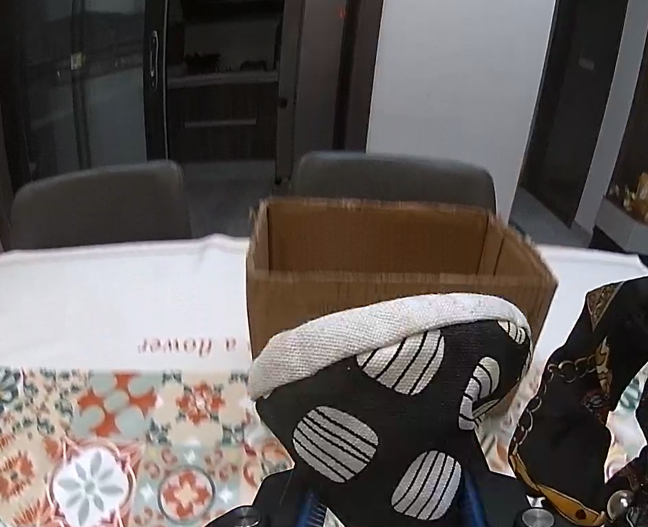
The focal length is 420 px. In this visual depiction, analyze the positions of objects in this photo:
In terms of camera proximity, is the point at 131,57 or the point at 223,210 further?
the point at 223,210

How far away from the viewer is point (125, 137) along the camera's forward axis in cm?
145.9

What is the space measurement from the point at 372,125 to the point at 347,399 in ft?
4.612

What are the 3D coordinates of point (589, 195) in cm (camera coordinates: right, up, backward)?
(178.1, 53.4, -248.2)

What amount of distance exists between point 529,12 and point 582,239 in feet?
6.233

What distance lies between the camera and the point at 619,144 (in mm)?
2125

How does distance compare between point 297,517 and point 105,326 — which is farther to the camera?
point 105,326

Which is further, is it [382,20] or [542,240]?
[542,240]

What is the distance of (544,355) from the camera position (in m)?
0.439

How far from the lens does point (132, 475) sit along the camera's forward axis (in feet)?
0.980

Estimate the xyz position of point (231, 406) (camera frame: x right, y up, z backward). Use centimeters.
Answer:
(-8.9, -12.9, -37.3)

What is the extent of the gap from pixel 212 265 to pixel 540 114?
3.529 meters

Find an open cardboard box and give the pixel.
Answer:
(388, 271)

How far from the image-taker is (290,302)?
0.285m

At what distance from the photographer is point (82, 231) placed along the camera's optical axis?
0.671m

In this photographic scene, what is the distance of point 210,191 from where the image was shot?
9.687 ft

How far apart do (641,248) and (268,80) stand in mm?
2828

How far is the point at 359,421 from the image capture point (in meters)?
0.078

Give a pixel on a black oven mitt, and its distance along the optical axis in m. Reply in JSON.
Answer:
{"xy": [395, 408], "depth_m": 0.078}
